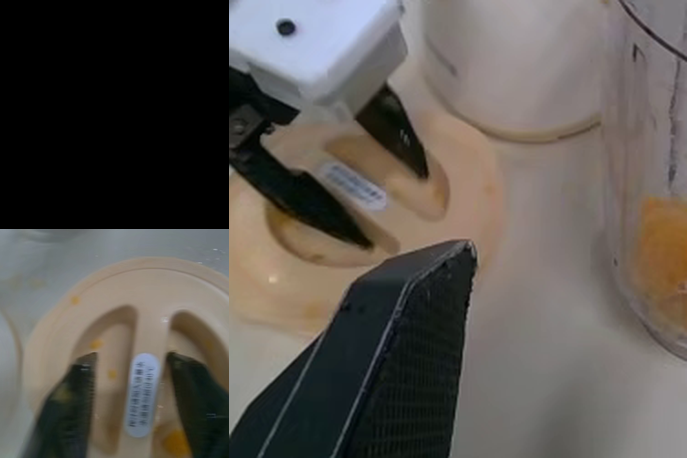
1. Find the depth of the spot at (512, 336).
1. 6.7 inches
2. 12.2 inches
2. 12.2 inches
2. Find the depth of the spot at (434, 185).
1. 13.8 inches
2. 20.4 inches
1. 13.8 inches
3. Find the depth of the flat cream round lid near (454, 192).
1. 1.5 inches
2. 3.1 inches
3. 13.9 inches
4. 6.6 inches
3. 13.9 inches
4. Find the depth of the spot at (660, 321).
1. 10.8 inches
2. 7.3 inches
1. 10.8 inches
